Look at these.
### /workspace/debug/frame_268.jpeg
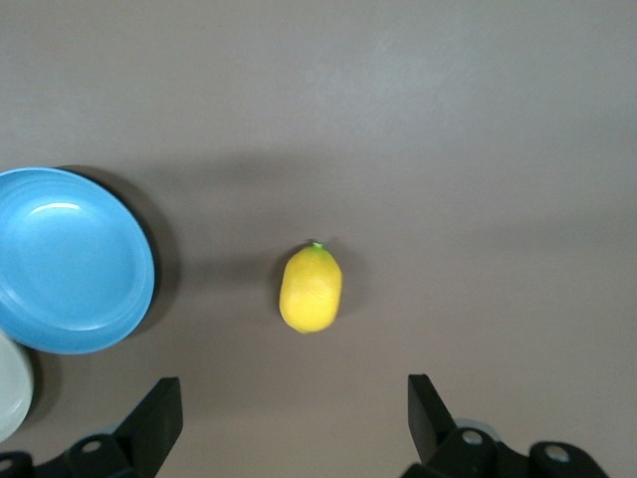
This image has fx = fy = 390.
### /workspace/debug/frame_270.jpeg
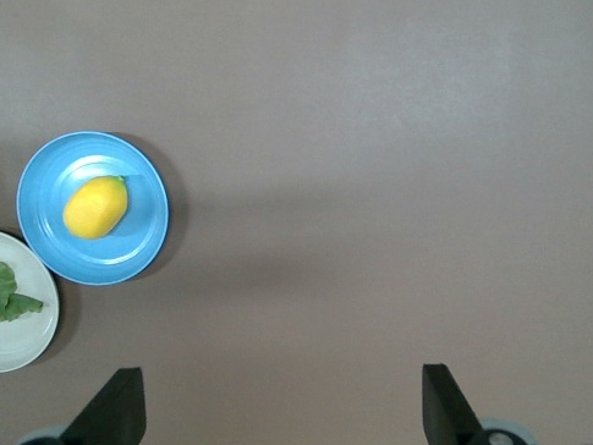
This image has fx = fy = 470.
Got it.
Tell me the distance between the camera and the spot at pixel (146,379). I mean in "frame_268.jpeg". The depth is 45.0 centimetres.
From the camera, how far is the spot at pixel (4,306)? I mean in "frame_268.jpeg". The depth is 40.2 centimetres.
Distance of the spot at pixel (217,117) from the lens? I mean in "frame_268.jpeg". It's 37.0 centimetres away.
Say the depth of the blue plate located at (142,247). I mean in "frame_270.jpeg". It's 62.4 centimetres away.
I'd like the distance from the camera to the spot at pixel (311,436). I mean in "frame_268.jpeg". Around 47.2 centimetres.
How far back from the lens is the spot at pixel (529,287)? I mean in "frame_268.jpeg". Its depth is about 41.7 centimetres.
